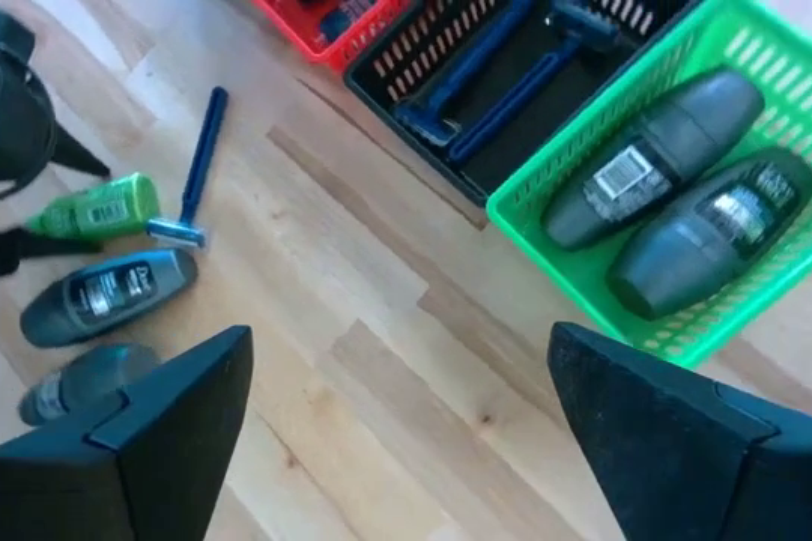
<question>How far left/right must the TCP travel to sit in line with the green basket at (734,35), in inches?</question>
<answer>Best guess: 6.5 inches to the right.</answer>
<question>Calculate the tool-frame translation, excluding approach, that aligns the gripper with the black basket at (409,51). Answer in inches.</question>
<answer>You'd move 0.5 inches to the right and 2.9 inches up.</answer>
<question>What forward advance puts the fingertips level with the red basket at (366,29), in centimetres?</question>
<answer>The red basket at (366,29): 20.5 centimetres.</answer>
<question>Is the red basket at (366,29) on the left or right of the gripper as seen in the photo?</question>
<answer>Going by the photo, left.</answer>
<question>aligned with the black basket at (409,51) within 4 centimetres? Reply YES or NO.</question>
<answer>NO</answer>
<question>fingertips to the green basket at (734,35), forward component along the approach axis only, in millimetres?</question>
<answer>About 160 millimetres.</answer>
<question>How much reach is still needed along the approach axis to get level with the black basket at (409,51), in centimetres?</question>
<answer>Something like 21.4 centimetres.</answer>
